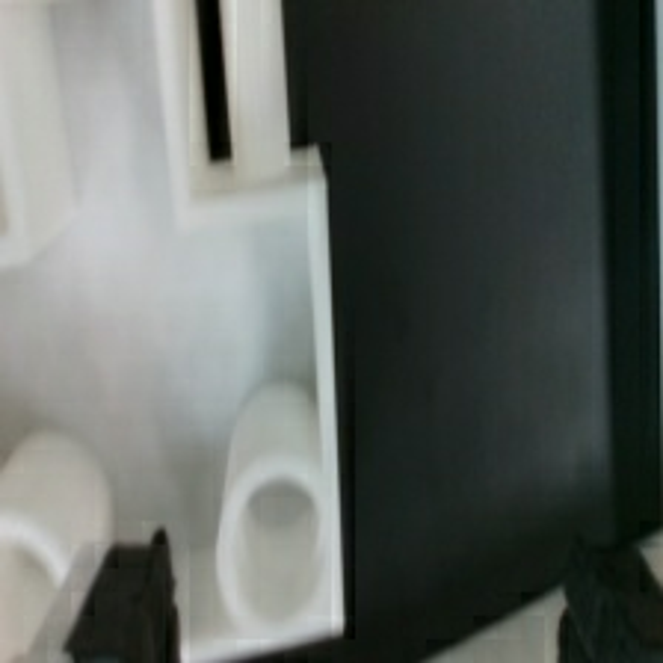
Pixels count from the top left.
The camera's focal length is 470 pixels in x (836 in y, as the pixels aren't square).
Input: Based on this photo, what's the distance between pixel x=113, y=256 and the round peg @ x=273, y=519?
A. 6.6 cm B. 4.6 cm
Output: A.
Input: Need depth of the round peg @ x=273, y=519 from the camera.
A. 15.0 cm B. 7.4 cm C. 61.5 cm D. 30.4 cm
Output: A.
Input: Who's closer to the camera, pixel x=640, y=525 or pixel x=39, y=344?
A. pixel x=39, y=344 B. pixel x=640, y=525
Output: A.
Input: How far from pixel x=205, y=324 is pixel x=640, y=525?
A. 31.8 cm B. 60.4 cm C. 114.5 cm D. 16.8 cm
Output: D.
Input: Distance of pixel x=113, y=256 from the lens?
A. 4.4 cm B. 2.5 cm C. 13.7 cm D. 7.7 cm
Output: C.
